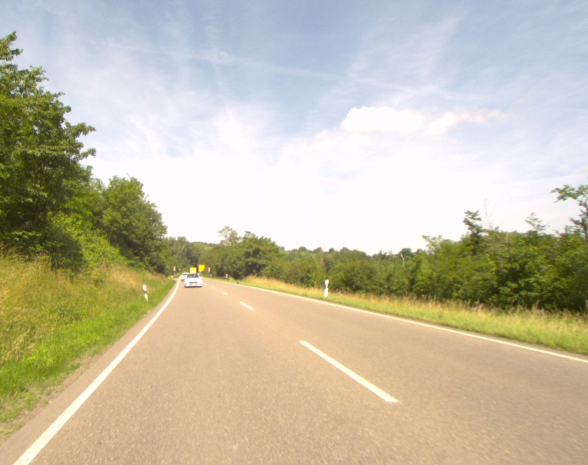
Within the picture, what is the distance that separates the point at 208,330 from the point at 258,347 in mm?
3023

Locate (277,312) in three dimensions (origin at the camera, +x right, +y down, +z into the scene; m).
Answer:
(-0.80, 3.24, 16.94)

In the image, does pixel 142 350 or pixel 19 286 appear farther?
pixel 19 286

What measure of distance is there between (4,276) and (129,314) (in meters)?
5.18

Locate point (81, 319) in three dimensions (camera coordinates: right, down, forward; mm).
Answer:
(-7201, 2885, 12663)

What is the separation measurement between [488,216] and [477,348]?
20.0m

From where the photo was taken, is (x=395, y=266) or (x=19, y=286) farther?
(x=395, y=266)

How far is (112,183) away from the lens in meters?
45.1

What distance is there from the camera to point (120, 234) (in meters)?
42.7

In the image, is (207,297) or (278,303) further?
(207,297)

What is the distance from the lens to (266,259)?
63.4 m

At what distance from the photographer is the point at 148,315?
15.5m

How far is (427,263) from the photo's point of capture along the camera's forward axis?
34.2 metres

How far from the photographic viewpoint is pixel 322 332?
11670 mm

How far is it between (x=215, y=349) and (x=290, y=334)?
9.00ft

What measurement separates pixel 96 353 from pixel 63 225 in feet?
56.5

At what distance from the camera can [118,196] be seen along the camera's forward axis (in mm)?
41346

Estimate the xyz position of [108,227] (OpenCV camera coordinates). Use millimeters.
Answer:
(-19253, -687, 40227)

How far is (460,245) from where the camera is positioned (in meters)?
33.6

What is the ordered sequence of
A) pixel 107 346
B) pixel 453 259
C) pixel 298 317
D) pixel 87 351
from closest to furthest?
pixel 87 351 < pixel 107 346 < pixel 298 317 < pixel 453 259

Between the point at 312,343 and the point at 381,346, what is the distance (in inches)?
57.4

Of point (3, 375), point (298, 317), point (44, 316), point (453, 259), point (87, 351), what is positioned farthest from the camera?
point (453, 259)

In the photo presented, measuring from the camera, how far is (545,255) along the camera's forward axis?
28.6m
